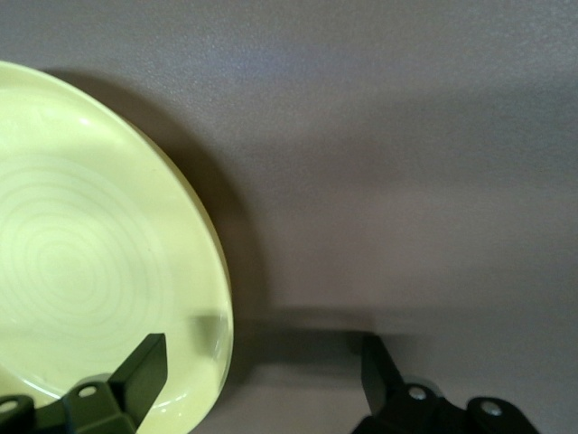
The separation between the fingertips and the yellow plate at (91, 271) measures 9 cm.
